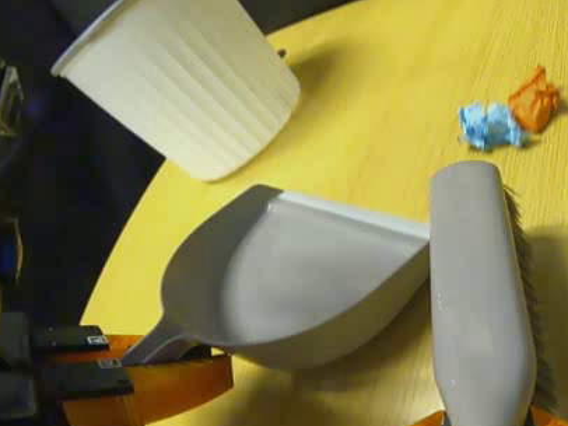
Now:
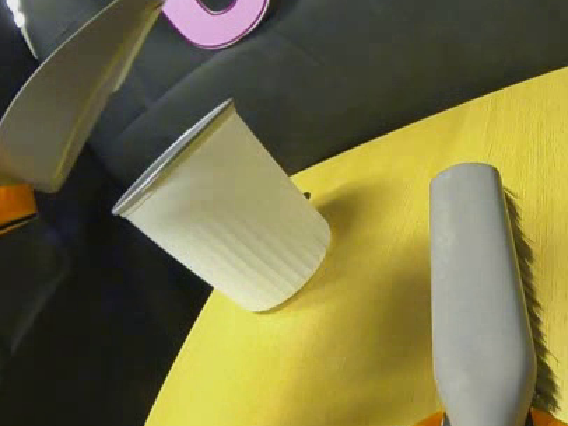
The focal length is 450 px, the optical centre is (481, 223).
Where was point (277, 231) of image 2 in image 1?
[240, 93]
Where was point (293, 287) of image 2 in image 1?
[248, 154]
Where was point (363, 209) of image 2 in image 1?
[340, 69]
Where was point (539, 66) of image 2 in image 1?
out of view
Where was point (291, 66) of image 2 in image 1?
out of view
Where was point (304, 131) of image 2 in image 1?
out of view
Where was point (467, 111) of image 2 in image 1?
out of view
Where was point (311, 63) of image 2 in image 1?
out of view
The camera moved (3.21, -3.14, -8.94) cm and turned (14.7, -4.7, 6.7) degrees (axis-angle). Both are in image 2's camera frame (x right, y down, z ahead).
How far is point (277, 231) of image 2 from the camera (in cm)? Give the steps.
Same point in image 1: (240, 93)
Lens distortion: too large to triangulate
Depth by eye ~ 55.9 cm
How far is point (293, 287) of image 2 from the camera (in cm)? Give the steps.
Same point in image 1: (248, 154)
Lens distortion: too large to triangulate
Depth by eye ~ 57.7 cm
